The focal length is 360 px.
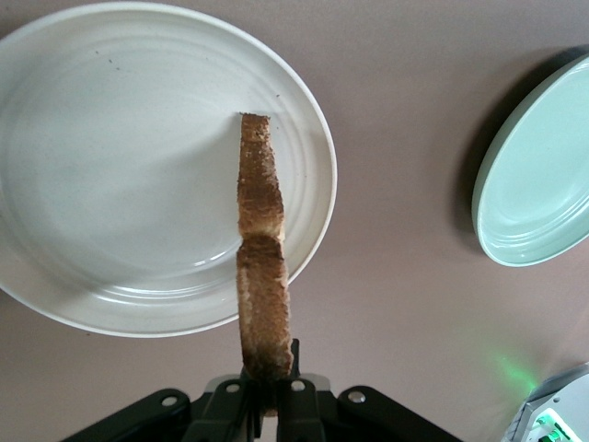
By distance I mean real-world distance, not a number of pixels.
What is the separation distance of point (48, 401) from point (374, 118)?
1.064 ft

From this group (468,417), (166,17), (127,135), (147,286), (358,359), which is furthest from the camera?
(468,417)

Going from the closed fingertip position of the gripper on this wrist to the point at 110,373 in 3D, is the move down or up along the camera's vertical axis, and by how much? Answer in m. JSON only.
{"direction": "down", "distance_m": 0.056}

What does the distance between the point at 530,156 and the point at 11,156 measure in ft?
1.196

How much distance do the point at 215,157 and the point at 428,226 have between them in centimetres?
19.9

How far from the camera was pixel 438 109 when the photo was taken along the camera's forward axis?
0.841 ft

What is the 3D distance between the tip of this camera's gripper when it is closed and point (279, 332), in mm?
58

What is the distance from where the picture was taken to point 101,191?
0.636ft

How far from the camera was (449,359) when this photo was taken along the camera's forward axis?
453 millimetres

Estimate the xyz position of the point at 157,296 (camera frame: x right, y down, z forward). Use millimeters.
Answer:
(-97, 49, 246)

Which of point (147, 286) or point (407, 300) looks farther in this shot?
point (407, 300)

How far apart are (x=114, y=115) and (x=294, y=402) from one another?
164 millimetres

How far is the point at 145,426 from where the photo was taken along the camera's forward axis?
3.85 inches

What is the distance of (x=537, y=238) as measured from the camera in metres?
0.354

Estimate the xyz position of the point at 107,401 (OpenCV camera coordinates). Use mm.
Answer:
(-159, 148, 295)

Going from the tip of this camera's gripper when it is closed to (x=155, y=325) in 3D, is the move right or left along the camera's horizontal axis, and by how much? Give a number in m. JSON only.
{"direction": "left", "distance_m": 0.088}

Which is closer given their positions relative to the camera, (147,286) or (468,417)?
(147,286)

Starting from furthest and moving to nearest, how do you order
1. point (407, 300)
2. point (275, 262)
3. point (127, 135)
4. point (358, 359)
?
point (358, 359) → point (407, 300) → point (127, 135) → point (275, 262)

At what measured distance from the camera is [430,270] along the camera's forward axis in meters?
0.347

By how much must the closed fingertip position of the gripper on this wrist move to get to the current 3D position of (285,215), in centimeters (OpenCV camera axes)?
(0.2, -6.8, 8.0)

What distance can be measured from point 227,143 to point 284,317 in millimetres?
125

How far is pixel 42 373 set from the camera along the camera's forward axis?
26.0 cm

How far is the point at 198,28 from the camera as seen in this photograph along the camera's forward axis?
0.551ft

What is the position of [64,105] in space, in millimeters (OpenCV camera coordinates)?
(-115, -59, 174)

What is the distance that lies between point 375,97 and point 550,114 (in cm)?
16.1

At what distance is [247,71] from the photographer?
0.194 meters

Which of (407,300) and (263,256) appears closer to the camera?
(263,256)
